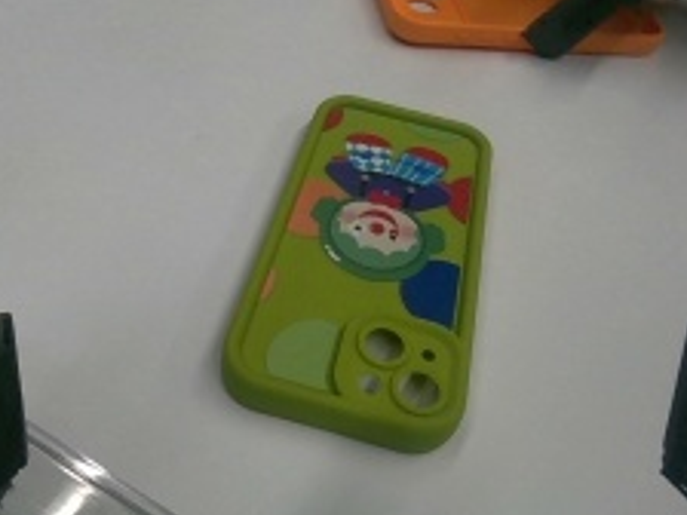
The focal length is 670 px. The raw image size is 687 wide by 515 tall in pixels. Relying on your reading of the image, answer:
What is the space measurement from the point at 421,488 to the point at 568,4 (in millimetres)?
254

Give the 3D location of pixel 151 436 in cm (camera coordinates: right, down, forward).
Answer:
(-5.6, 5.2, 18.7)

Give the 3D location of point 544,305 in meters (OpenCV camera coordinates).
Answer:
(0.072, 0.018, 0.249)

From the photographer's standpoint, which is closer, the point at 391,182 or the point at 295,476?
the point at 295,476

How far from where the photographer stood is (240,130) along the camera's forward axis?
287 millimetres

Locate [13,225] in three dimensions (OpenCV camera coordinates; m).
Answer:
(-0.119, -0.012, 0.232)

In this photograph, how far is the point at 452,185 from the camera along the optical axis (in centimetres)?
26.6

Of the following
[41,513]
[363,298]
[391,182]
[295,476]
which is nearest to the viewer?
[41,513]

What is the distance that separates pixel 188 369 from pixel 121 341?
0.024m

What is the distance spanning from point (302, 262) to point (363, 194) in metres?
0.043

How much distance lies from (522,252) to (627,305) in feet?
0.137

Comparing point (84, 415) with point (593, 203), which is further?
point (593, 203)

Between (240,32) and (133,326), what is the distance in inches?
7.30

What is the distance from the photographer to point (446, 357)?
20.9 centimetres

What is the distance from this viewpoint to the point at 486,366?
0.226m

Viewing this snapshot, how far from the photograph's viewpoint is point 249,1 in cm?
35.9

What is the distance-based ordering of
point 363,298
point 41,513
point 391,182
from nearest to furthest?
1. point 41,513
2. point 363,298
3. point 391,182

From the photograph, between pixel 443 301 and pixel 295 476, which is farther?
pixel 443 301

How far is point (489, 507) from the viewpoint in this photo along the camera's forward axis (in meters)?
0.192

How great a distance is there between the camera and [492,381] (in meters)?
0.222

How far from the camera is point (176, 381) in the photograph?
0.201m

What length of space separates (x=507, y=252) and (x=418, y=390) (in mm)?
86

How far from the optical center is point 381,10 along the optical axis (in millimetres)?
365
